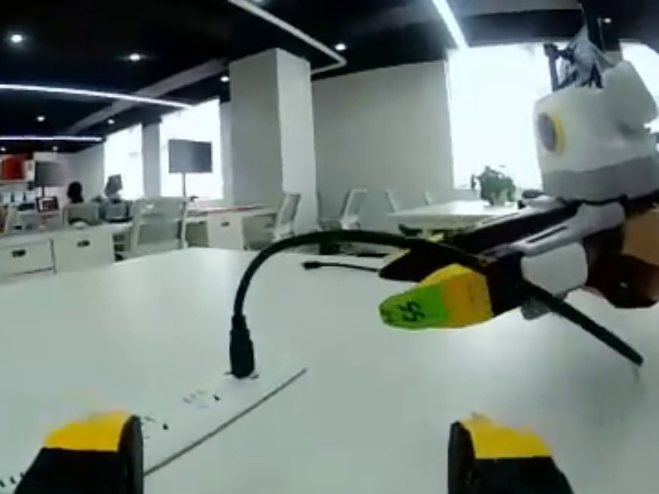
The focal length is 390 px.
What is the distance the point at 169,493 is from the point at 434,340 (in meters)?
0.247

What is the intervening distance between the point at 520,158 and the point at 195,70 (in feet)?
14.533

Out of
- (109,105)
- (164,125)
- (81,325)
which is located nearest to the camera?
(81,325)

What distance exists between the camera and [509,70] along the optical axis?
3.916 m

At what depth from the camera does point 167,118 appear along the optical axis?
5.993 m

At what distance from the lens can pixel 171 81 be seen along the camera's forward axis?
5030mm

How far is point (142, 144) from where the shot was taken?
19.105 feet

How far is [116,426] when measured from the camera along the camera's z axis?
0.298 ft

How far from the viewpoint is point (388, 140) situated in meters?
5.000

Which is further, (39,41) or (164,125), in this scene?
(164,125)

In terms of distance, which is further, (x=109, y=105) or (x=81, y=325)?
(x=109, y=105)

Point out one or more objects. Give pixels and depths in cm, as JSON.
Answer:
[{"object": "white socket strip", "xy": [204, 410], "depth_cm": 21.3}, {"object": "black USB plug", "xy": [243, 353], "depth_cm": 25.5}]

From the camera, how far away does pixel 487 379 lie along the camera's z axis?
0.245 m

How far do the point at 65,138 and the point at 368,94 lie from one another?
16.679 ft

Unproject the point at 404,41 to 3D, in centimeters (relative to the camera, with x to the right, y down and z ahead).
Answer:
(100.7, -256.4, 434.3)

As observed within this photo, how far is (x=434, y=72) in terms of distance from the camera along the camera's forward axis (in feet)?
14.880

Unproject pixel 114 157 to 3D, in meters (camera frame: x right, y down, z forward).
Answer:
(-3.688, -1.554, 5.838)

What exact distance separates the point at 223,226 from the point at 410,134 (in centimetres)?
298.9
